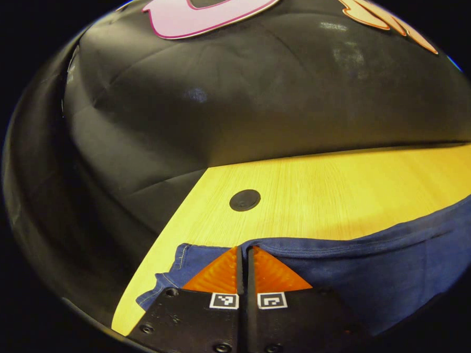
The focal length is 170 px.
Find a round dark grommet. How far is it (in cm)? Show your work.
Position in the image: (244, 200)
Endpoints: (230, 207), (259, 193)
Size in the image = sqrt((259 - 230)**2 + (207 - 193)**2) = 32 px
Physical size ~ 5.4 cm
Depth = focal length * physical size / size in the image = 170 * 5.4 / 32 = 28.7 cm
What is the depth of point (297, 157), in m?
0.344
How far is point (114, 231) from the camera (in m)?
0.417
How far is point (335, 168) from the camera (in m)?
0.279
